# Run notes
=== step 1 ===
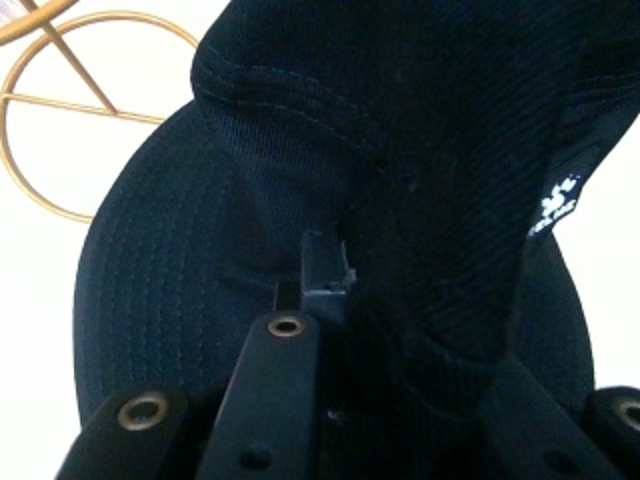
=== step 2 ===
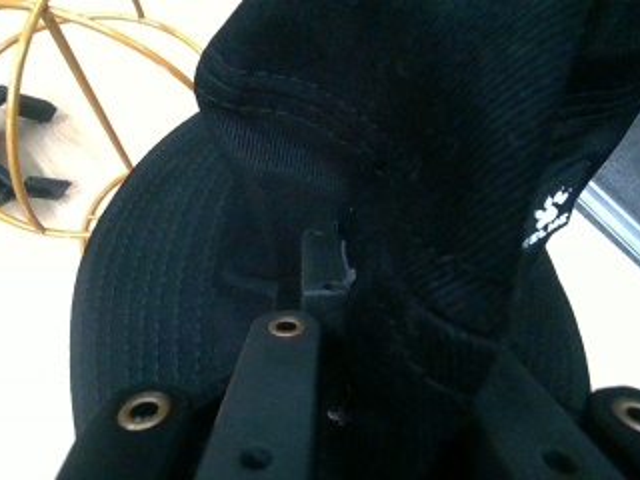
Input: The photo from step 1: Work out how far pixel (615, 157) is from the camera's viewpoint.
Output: 0.336m.
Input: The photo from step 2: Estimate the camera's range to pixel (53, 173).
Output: 0.430m.
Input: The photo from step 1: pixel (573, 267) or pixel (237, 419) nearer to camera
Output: Pixel (237, 419).
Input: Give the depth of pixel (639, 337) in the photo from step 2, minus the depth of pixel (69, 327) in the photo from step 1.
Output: 0.168m.
